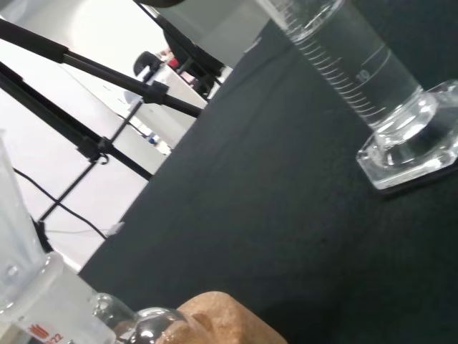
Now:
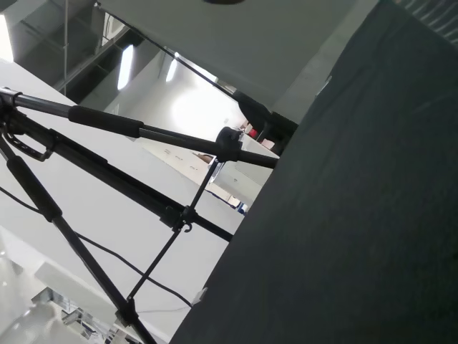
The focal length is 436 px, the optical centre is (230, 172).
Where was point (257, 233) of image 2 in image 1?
[178, 181]
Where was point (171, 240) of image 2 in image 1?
[86, 171]
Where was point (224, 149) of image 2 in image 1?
[151, 91]
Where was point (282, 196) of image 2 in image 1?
[204, 150]
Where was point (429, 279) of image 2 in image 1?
[308, 248]
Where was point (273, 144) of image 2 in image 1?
[192, 78]
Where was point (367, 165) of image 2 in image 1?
[280, 145]
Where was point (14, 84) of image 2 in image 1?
out of view
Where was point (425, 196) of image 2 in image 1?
[316, 186]
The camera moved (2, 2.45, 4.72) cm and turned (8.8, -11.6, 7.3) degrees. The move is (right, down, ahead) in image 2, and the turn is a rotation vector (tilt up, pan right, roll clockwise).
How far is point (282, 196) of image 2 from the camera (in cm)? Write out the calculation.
In image 1: (204, 150)
Lens distortion: small
Corrected for the turn = (204, 150) rotated by (-8.8, 11.6, -7.3) degrees = (294, 215)
Disparity in y = 215 − 196 = 19 px
Pixels from centre = 215 − 172 = 43 px
Depth = (focal length × move down − pixels from centre × move ahead) / disparity = (436 × 2.45 − 43 × 4.72) / 19 = (1068.2 − 202.96) / 19 = 865.24 / 19 = 45.5 cm
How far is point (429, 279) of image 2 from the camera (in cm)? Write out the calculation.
In image 1: (308, 248)
Lens distortion: small
Corrected for the turn = (308, 248) rotated by (-8.8, 11.6, -7.3) degrees = (424, 309)
Disparity in y = 309 − 279 = 30 px
Pixels from centre = 309 − 172 = 137 px
Depth = (focal length × move down − pixels from centre × move ahead) / disparity = (436 × 2.45 − 137 × 4.72) / 30 = (1068.2 − 646.64) / 30 = 421.56 / 30 = 14.1 cm
